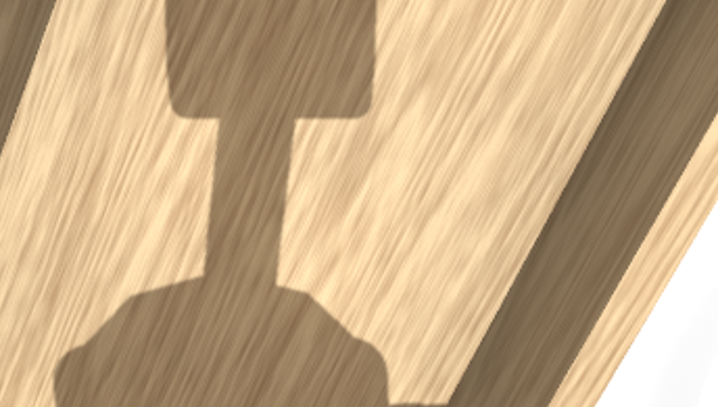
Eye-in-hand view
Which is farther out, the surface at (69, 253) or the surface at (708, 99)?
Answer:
The surface at (69, 253).
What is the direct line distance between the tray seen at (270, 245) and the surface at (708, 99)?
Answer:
9.2 centimetres.
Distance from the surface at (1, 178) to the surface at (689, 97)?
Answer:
14.4 centimetres.
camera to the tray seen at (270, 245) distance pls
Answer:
17.3 centimetres.
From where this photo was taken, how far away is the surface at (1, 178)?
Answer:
16.4 centimetres.
